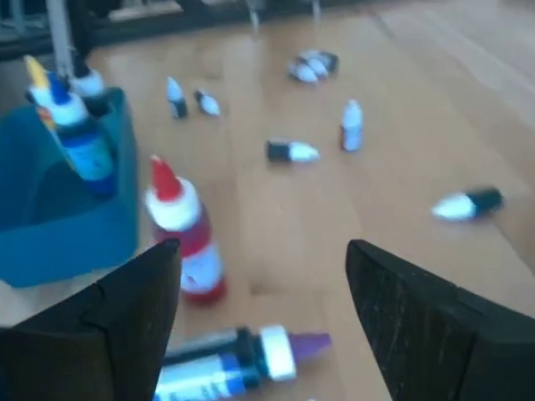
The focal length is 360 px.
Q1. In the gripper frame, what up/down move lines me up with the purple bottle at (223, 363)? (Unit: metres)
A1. 0.099 m down

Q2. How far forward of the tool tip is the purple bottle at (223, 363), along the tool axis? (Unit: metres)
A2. about 0.058 m

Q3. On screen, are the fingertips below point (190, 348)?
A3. no

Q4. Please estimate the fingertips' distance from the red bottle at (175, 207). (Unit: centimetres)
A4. about 9.2 cm

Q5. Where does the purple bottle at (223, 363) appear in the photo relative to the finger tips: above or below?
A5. below

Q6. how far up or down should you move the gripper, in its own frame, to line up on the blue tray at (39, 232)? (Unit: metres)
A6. 0.047 m down

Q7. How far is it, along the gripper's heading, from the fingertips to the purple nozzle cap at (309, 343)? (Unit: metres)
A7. about 0.063 m

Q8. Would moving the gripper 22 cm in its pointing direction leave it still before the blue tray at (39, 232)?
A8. no

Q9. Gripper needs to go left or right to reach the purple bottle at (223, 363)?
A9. left

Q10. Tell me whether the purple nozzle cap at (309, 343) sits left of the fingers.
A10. no

